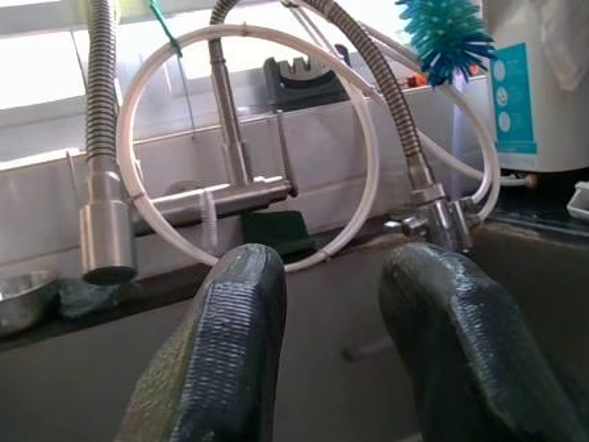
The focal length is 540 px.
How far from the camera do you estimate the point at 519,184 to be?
1.683 ft

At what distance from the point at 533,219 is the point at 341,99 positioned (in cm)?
23.1

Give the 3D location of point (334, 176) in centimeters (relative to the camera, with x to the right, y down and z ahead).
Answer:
(4.1, -4.5, 54.3)

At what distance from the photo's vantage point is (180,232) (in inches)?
18.22

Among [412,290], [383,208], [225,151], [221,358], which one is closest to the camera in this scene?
[221,358]

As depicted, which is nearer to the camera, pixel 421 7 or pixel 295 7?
pixel 421 7

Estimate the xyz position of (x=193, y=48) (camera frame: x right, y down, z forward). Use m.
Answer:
(-0.090, -0.154, 0.471)

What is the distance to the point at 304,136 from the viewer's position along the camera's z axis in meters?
0.525

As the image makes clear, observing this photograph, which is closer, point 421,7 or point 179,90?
point 421,7

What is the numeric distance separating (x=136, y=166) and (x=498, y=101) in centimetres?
35.7

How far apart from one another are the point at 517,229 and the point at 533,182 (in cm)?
8.5

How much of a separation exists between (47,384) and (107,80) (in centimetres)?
27.4

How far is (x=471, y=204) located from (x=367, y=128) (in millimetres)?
162

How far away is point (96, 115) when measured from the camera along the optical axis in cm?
26.2

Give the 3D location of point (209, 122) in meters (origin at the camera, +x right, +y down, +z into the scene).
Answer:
(-0.081, -0.093, 0.502)

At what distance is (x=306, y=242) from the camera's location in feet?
1.586

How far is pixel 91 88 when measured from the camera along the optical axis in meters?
0.267

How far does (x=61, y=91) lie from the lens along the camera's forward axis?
0.552 meters

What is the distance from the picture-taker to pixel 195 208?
0.455 m

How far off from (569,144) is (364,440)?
0.340 m

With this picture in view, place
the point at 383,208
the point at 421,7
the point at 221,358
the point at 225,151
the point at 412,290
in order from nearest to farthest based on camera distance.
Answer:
1. the point at 221,358
2. the point at 412,290
3. the point at 421,7
4. the point at 225,151
5. the point at 383,208

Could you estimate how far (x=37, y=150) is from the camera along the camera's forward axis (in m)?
0.523

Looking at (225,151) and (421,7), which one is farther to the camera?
(225,151)
